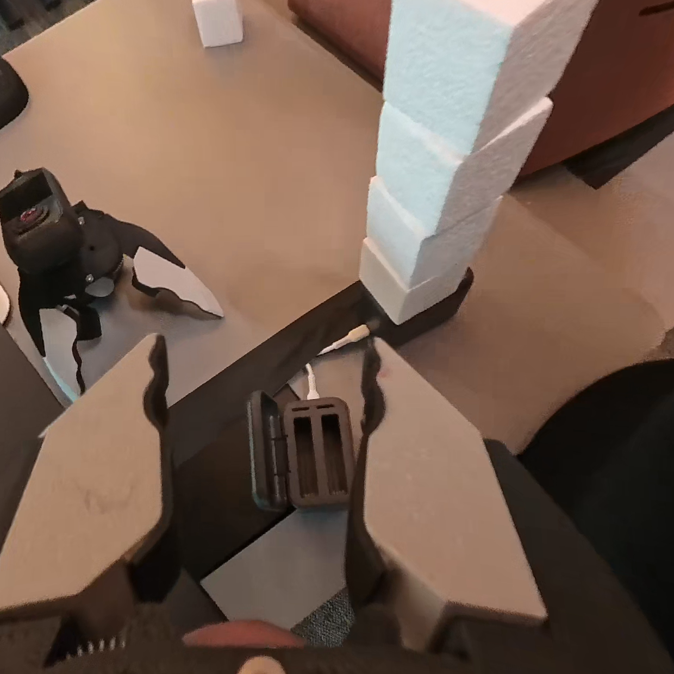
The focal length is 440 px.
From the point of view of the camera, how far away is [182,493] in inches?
12.80

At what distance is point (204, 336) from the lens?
386 mm

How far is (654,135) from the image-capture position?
0.54 metres

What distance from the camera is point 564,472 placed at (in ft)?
0.95

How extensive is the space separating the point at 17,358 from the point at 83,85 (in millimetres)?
508

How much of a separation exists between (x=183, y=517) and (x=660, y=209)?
52.7 cm

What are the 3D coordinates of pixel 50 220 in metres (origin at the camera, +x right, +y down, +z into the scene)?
(-0.171, -0.067, 0.240)

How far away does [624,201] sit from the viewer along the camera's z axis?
500mm

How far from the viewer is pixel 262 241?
1.415 ft

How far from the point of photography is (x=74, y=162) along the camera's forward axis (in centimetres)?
47.6

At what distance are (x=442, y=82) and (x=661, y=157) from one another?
17.72 inches

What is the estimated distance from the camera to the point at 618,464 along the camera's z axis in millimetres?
266

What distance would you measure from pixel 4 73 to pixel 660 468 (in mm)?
743

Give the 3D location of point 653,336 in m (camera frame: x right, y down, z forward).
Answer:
(0.239, 0.006, 0.394)

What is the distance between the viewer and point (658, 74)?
433 mm

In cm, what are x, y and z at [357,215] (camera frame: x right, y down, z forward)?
(1.1, -11.2, 44.5)

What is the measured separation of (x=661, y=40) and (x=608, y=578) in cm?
46.9
